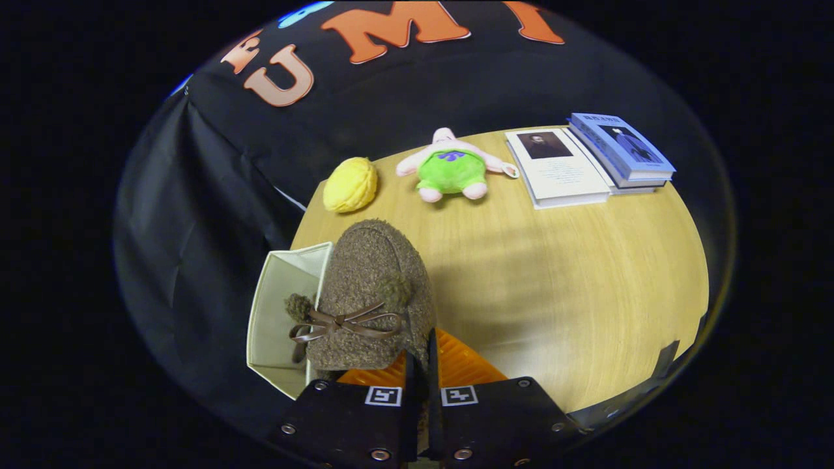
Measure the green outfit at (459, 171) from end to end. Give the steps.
Actual size ≈ 13.0 cm
Endpoints: (417, 171), (485, 171)
Apparent size = 485 - 417 = 68 px
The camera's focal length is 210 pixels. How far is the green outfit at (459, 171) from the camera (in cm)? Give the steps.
Depth = focal length · actual size / apparent size = 210 · 13.0 / 68 = 40.1 cm
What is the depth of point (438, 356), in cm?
9.7
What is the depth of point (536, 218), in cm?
35.6
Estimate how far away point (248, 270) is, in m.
0.732
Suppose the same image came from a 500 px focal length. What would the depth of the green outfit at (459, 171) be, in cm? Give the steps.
Depth = focal length · actual size / apparent size = 500 · 13.0 / 68 = 95.6 cm
